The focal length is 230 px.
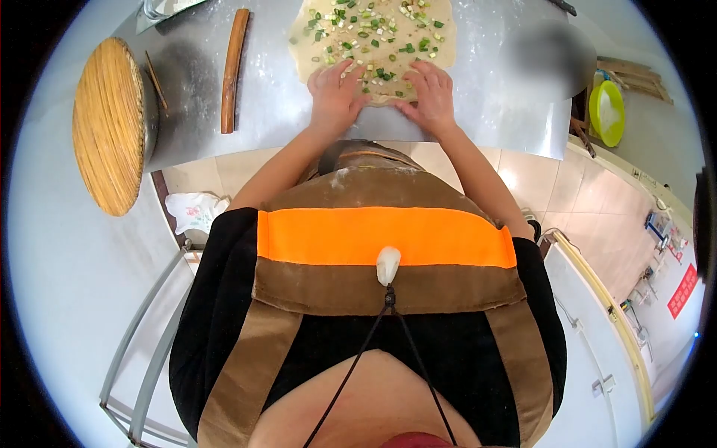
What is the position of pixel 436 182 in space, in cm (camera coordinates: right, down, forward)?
(7.9, -4.4, 22.6)

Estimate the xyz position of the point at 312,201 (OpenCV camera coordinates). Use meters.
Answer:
(-0.043, -0.022, 0.208)

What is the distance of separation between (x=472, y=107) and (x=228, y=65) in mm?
516

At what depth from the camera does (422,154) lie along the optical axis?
1.21 metres

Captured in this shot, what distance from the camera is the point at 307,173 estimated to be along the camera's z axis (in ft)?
1.09

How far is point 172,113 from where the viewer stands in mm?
387

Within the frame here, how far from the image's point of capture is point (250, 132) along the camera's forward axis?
1.416ft

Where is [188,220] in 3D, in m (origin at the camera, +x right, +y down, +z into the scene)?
(-1.312, -0.037, 1.405)

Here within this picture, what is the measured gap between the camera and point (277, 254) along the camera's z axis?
17.4 centimetres

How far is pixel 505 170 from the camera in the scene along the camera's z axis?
4.119 feet

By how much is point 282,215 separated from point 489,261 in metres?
0.19

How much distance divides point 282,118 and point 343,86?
158 mm

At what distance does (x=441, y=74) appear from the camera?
309 mm

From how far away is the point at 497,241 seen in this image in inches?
7.70

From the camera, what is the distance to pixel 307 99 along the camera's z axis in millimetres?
408

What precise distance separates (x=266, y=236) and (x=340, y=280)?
2.82 inches
